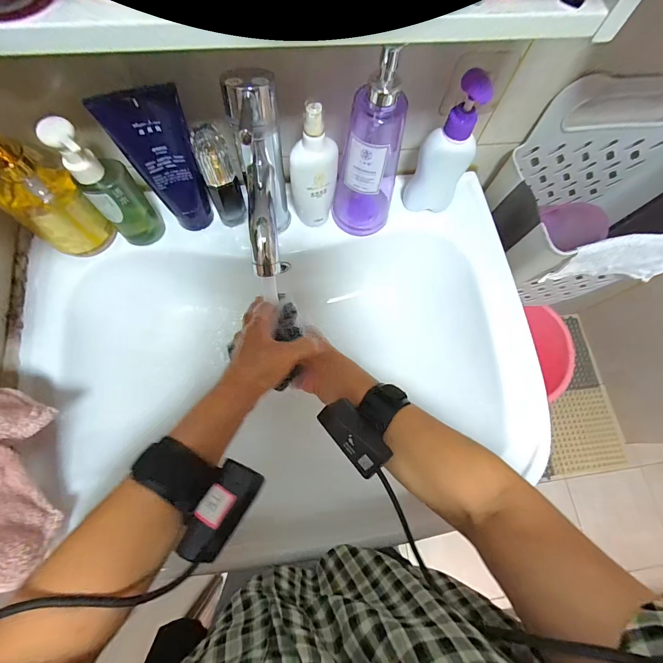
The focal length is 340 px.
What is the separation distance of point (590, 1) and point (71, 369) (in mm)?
572

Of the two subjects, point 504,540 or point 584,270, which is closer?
point 504,540

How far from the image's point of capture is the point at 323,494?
0.396m

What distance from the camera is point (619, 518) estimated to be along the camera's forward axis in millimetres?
935

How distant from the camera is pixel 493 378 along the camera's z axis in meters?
0.425

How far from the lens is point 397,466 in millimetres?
305

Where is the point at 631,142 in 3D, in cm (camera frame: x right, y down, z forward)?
(39.6, -24.9, 44.9)

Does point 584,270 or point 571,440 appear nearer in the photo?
point 584,270

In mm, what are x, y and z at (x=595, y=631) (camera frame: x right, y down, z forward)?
(132, 150, 170)

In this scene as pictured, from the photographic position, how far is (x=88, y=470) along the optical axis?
15.37 inches

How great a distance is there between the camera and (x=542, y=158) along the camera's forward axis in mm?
459

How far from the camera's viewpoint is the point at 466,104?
33.7 cm

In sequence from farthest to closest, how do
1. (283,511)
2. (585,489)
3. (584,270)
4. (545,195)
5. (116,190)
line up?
(585,489) > (545,195) > (584,270) > (283,511) > (116,190)

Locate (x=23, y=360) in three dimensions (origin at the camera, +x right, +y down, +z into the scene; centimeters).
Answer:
(-34.3, 3.3, 37.9)

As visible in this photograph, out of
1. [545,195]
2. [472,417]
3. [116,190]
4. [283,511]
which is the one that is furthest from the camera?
[545,195]

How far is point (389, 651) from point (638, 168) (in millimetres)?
636

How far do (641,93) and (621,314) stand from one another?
79.9cm

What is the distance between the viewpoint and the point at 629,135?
440 mm

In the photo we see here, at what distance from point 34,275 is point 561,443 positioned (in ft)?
4.218

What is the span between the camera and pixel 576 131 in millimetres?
425

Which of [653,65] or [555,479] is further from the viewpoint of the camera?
[555,479]

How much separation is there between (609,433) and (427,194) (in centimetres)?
102.1

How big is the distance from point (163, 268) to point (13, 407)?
9.46 inches
